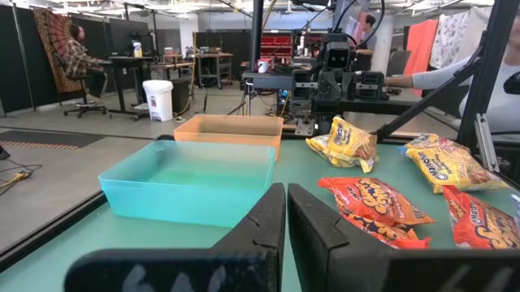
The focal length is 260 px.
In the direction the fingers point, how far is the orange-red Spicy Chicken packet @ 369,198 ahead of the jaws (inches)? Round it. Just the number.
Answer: 9
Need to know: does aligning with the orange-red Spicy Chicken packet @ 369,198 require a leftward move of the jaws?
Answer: no
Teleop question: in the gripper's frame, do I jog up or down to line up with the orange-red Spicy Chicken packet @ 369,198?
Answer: down
